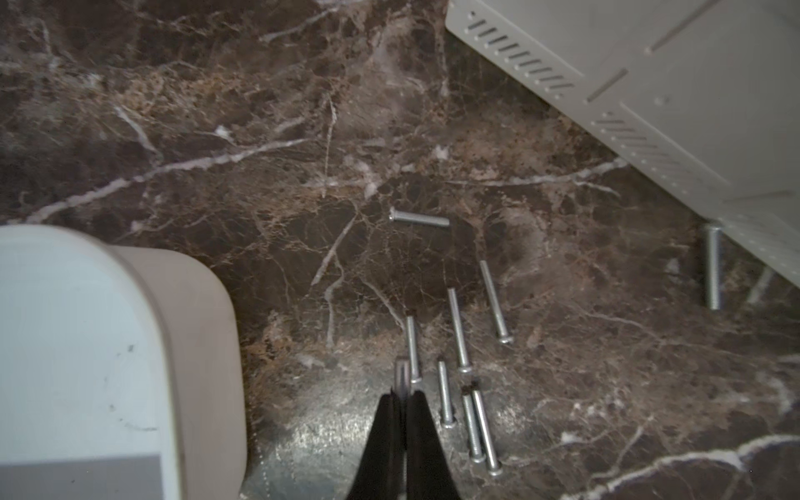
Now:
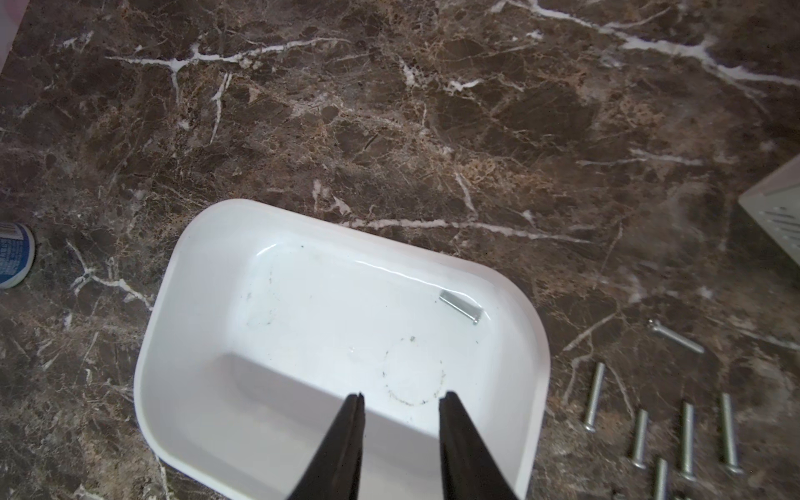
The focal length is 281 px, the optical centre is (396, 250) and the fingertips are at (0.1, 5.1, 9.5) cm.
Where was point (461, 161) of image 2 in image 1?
[117, 89]
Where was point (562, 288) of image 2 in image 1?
[289, 211]
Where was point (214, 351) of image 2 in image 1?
out of view
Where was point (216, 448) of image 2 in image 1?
out of view
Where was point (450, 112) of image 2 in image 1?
[80, 22]
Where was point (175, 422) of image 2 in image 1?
out of view
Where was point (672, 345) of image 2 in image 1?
[422, 229]
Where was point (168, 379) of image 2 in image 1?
out of view
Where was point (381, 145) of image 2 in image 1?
[3, 103]
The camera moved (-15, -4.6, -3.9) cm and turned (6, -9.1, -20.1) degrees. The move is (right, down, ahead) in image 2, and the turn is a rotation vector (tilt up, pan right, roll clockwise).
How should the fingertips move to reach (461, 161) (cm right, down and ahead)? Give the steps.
In image 1: (117, 89)
Lens distortion: small
With the camera's turn undone = (117, 89) rotated by (-6, 9.1, 20.1) degrees = (259, 77)
Disparity in x = 259 - 461 = -202 px
Pixels from centre = 259 - 396 = -137 px
Depth = (focal length × move right - pixels from centre × move ahead) / disparity = (281 × (-15) - (-137) × (-3.9)) / (-202) = (-4215 - 534.3) / (-202) = -4749.3 / (-202) = 23.5 cm
Right of the camera ≈ 5.4 cm
Down from the camera ≈ -6.9 cm
From the fingertips = (right, down, depth) - fingertips = (5.4, -6.9, 23.5) - (0.1, 5.1, 9.5) = (5.3, -12.0, 14.0) cm
Between the fingers? no
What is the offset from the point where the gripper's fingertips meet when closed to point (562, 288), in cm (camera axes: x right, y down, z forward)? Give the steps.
In image 1: (289, 211)
Lens distortion: small
With the camera's turn undone = (289, 211) rotated by (-6, 9.1, 20.1) degrees = (351, 216)
Disparity in x = 351 - 562 = -211 px
Pixels from centre = 351 - 396 = -45 px
Depth = (focal length × move right - pixels from centre × move ahead) / disparity = (281 × (-15) - (-45) × (-3.9)) / (-211) = (-4215 - 175.5) / (-211) = -4390.5 / (-211) = 20.8 cm
Right of the camera ≈ 12.2 cm
Down from the camera ≈ 2.6 cm
From the fingertips = (right, down, depth) - fingertips = (12.2, 2.6, 20.8) - (0.1, 5.1, 9.5) = (12.1, -2.5, 11.3) cm
Between the fingers? no
